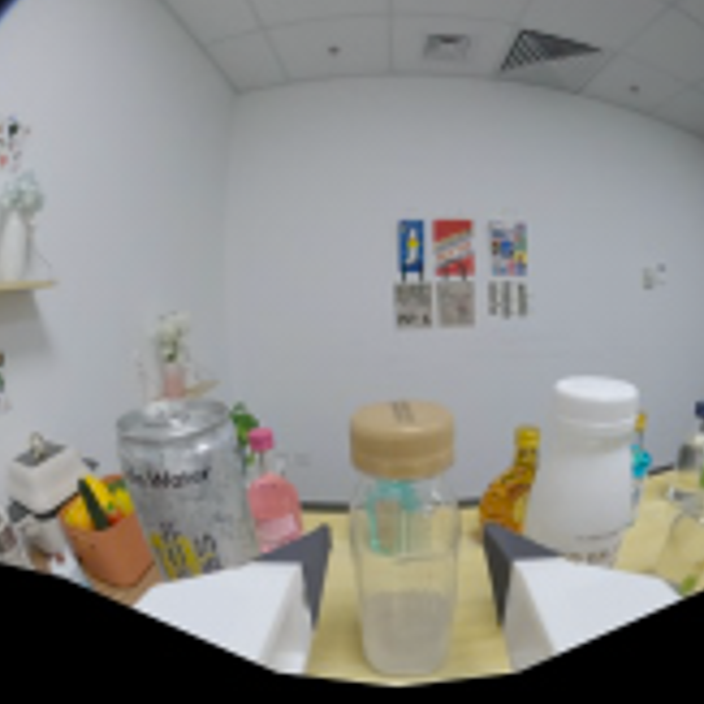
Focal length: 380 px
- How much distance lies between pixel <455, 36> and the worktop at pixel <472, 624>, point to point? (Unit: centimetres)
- 212.1 centimetres
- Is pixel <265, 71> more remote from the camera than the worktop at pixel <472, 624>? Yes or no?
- yes
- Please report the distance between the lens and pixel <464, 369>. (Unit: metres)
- 1.953 metres
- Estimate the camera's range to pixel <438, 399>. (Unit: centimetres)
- 199.2 centimetres
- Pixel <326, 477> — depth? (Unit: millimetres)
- 2124 millimetres
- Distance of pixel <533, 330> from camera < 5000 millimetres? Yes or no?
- yes
